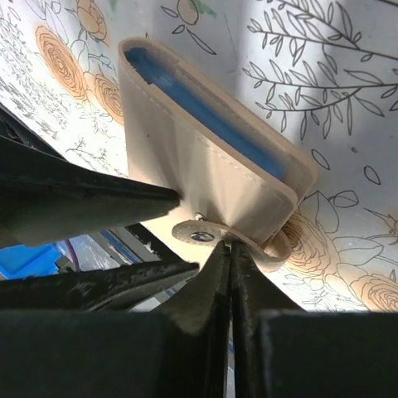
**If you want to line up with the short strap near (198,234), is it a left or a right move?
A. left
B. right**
A

